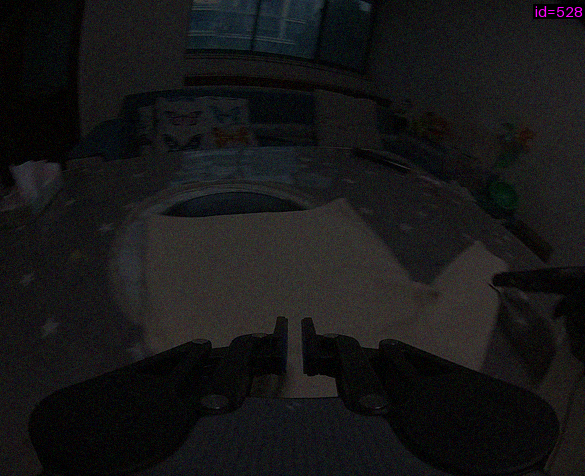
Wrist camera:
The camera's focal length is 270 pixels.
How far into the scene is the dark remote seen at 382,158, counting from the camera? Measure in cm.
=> around 67.6 centimetres
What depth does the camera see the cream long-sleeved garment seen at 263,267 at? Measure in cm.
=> around 28.5 centimetres
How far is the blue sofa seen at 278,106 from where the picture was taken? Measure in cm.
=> around 175.7 centimetres
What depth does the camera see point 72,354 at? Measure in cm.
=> around 16.0 centimetres
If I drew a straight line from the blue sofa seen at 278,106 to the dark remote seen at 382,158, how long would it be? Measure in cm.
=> around 140.7 centimetres
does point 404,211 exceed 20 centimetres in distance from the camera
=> yes
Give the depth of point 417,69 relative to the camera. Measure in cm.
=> around 198.5 centimetres
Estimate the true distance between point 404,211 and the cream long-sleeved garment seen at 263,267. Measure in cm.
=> around 30.7 centimetres
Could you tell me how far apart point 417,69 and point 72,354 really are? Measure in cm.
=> around 299.7 centimetres
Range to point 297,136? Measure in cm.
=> around 193.1 centimetres
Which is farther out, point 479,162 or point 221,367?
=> point 479,162
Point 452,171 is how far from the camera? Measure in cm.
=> around 175.1 centimetres
